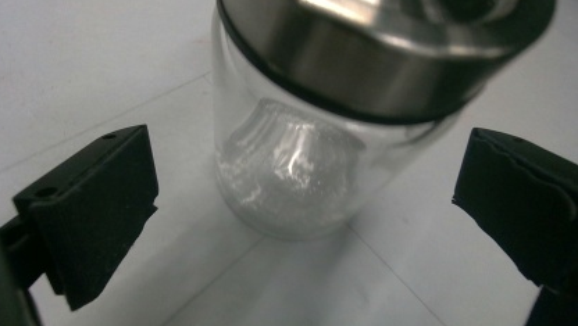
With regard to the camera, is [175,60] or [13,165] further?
[175,60]

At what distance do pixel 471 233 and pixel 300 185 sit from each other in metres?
0.092

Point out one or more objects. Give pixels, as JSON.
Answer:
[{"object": "jar", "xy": [299, 169]}, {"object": "steel lid", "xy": [382, 45]}]

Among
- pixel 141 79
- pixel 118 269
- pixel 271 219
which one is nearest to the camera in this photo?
pixel 118 269

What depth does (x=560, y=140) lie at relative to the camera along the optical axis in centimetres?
20.7

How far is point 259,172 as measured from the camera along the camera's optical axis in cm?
14.5

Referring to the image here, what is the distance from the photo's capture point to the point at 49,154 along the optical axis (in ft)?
0.425

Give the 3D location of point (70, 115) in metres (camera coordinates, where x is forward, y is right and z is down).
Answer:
(0.141, -0.103, -0.022)

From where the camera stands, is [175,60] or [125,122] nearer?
[125,122]

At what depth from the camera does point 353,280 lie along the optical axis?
0.129 m

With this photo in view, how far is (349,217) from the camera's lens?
14.4 centimetres

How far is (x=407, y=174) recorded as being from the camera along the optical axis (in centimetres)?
16.5

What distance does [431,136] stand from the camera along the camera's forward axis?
0.182 metres

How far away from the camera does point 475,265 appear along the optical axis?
145mm

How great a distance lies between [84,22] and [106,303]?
0.154 metres

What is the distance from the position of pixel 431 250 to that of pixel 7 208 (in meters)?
0.182

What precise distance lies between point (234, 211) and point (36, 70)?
123 millimetres

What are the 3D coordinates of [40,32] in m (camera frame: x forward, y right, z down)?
(0.161, -0.134, -0.070)
